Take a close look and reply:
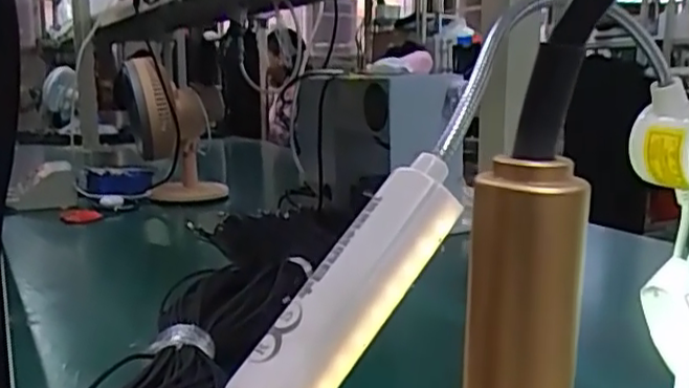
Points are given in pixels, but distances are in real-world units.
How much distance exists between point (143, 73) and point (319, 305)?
149.7 centimetres

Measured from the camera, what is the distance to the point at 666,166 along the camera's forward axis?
0.287 metres

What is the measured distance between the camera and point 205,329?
2.204 ft

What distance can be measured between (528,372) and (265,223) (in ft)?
4.101

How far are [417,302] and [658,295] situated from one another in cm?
22.0

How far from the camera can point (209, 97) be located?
1.800 m

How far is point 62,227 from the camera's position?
5.347 feet

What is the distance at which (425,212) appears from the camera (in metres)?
0.178

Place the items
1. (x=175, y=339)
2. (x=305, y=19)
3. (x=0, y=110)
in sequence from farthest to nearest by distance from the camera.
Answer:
(x=305, y=19) → (x=0, y=110) → (x=175, y=339)

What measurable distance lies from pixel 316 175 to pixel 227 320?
878 millimetres

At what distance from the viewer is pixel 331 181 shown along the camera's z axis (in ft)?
4.915

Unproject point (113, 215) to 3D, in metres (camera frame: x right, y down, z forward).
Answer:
(-0.526, 0.049, 1.585)

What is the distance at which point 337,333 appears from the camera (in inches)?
6.53

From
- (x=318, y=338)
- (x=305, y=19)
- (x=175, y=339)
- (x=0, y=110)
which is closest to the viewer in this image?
(x=318, y=338)

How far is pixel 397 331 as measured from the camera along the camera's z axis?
1.739 ft

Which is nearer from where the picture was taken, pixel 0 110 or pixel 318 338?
pixel 318 338

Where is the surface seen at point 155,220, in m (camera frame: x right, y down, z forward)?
(-0.447, 0.063, 1.642)

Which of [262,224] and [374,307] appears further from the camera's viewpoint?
[262,224]

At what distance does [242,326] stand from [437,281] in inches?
10.01

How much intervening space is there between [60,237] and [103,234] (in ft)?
0.307

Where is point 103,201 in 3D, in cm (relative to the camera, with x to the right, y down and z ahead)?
(-55.5, 1.8, 159.9)

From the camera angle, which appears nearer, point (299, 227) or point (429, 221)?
point (429, 221)

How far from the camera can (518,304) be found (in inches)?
4.88
